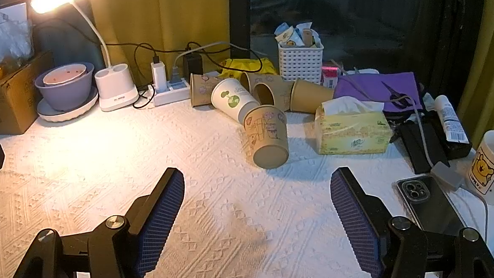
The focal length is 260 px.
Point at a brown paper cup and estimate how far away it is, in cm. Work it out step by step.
Location: (307, 95)
Opposite edges: (307, 112), (315, 83)
Apparent size = sqrt((315 - 307)^2 + (112 - 83)^2) = 30 px
Physical size: about 5.8 cm
Distance = focal length * physical size / apparent size = 260 * 5.8 / 30 = 50.3 cm
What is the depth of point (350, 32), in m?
0.801
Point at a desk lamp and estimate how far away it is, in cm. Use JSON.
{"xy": [116, 86], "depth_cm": 55.6}
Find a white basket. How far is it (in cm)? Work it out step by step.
Location: (302, 62)
Opposite edges: (279, 64), (321, 64)
Apparent size = 321 - 279 = 42 px
Physical size: about 9.5 cm
Distance = focal length * physical size / apparent size = 260 * 9.5 / 42 = 58.8 cm
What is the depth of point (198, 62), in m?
0.582
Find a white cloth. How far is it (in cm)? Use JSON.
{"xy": [258, 275], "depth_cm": 22.8}
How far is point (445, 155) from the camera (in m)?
0.345
